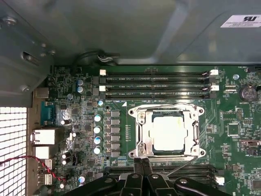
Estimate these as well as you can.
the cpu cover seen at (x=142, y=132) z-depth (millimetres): 209
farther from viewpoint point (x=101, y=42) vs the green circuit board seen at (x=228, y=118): green circuit board seen at (x=228, y=118)
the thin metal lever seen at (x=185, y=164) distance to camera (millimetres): 210
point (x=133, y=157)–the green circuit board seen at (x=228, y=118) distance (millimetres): 140
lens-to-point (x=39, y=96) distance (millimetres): 188
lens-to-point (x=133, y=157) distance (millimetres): 210
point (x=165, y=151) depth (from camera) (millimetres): 209
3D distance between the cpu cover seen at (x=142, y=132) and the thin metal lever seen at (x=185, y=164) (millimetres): 71
